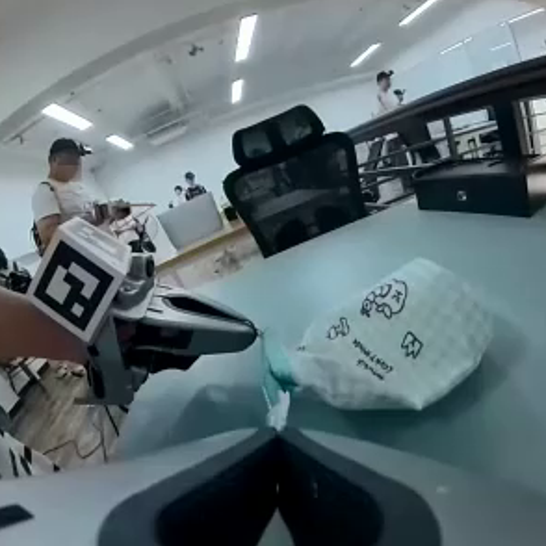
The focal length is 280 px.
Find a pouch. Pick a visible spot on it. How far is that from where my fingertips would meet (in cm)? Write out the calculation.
Where the fingertips would meet: at (260, 422), depth ≈ 10.7 cm
Pouch: at (402, 337), depth ≈ 19.1 cm
Forward = object depth − fingertip depth = 19.1 − 10.7 = 8.4 cm
Right of the fingertips ≈ 9.6 cm
Down from the fingertips ≈ -2.0 cm
Total distance = √(forward² + right² + down²) = √(8.4² + 9.6² + (-2.0)²) = 12.9 cm
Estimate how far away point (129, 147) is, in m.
4.767
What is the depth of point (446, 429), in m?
0.155
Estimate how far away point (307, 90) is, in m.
4.794
